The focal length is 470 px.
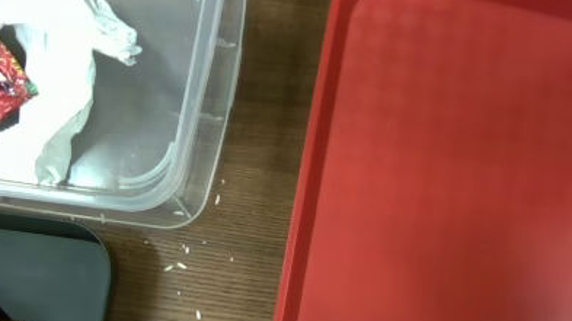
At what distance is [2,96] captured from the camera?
25.9 centimetres

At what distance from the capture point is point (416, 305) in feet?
0.91

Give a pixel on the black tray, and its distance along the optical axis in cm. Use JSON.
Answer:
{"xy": [47, 250], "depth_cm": 26.2}

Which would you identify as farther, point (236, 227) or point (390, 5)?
point (390, 5)

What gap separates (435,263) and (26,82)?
0.25 m

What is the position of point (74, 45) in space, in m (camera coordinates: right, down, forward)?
(-0.107, -0.058, 0.246)

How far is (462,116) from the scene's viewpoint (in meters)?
0.30

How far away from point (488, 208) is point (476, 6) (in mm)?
133

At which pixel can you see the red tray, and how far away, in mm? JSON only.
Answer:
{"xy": [485, 154], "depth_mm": 297}

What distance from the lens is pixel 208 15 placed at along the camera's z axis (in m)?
0.29

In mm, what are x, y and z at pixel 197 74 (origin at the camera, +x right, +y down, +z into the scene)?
(-53, -50, 287)

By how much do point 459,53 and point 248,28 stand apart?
0.14 metres

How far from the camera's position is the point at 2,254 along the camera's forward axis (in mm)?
259

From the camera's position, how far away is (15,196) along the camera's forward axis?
26.4 centimetres

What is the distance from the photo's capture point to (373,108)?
0.971 ft

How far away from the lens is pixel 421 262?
281 millimetres

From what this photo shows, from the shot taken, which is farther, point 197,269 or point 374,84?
point 374,84

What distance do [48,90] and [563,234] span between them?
31.6 centimetres
